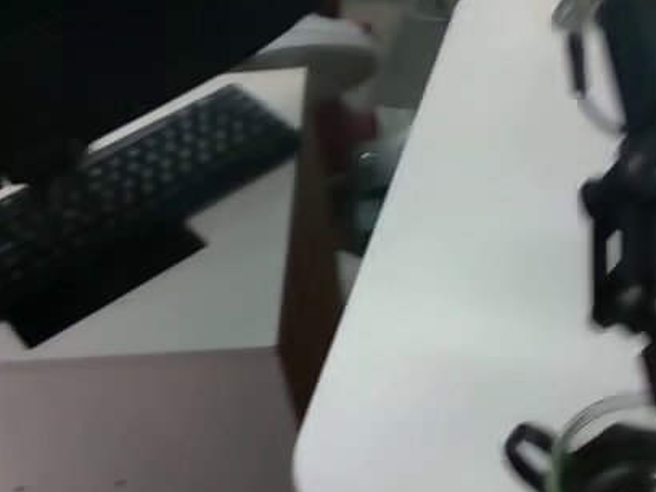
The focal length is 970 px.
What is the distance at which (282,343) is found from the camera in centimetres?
76.2

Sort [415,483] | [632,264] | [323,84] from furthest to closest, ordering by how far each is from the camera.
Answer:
[323,84]
[415,483]
[632,264]

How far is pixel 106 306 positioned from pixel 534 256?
1.359ft

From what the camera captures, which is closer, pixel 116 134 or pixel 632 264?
pixel 632 264

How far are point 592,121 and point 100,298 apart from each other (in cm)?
42.6

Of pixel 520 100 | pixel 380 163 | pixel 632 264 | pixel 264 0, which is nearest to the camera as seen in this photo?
pixel 632 264

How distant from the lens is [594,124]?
55.5 cm

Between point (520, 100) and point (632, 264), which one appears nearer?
point (632, 264)

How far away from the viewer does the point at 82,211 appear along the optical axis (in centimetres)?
84.1

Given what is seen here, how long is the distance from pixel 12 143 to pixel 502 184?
394mm

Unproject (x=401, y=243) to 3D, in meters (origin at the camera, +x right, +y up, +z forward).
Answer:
(0.039, 0.001, 0.514)

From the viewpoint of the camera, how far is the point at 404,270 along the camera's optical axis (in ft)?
1.643

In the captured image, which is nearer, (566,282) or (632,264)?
(632,264)

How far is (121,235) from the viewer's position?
2.706 ft

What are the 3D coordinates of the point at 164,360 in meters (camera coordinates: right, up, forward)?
(-0.126, -0.089, 0.760)

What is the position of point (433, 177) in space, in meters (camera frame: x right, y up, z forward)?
(0.059, 0.038, 0.547)

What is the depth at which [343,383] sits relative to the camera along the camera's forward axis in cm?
45.7

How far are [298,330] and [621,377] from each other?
0.430 metres

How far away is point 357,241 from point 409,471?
984 mm

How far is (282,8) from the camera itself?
33.77 inches

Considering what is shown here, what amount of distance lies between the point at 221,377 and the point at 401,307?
1.044 ft

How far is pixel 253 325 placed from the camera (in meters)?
0.759

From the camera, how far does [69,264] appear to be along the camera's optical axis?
0.806m
